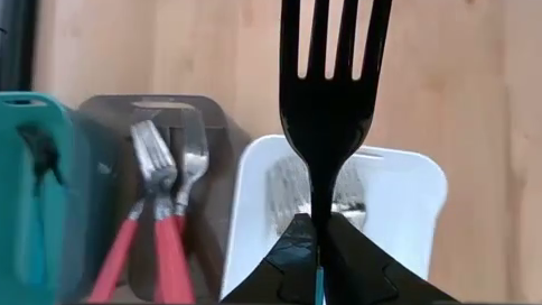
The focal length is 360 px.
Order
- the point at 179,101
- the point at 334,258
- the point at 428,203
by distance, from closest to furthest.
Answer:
the point at 334,258 < the point at 428,203 < the point at 179,101

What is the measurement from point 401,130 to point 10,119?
38.3cm

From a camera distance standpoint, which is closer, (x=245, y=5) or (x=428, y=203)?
(x=428, y=203)

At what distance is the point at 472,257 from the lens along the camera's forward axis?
0.920 feet

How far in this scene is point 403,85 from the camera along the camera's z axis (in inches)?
12.24

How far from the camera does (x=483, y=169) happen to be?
11.23 inches

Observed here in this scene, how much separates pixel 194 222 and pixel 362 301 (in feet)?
0.980

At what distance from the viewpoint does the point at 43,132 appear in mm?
398

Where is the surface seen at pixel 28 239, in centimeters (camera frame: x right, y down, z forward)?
(-26.8, 9.6, 40.0)

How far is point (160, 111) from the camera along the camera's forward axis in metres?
0.320

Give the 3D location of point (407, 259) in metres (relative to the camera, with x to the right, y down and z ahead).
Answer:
(0.111, 0.088, 0.290)

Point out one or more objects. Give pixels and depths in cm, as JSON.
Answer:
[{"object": "blue-handled fork", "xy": [34, 209], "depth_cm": 40.3}, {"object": "dark translucent rectangular bin", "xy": [159, 125], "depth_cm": 35.1}]

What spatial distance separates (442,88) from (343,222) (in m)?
0.249

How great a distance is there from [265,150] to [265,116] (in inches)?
3.27

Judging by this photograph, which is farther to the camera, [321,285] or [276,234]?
[276,234]

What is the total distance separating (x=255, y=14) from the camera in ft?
1.173

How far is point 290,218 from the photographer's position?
1.004 ft

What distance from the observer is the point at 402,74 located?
312 mm
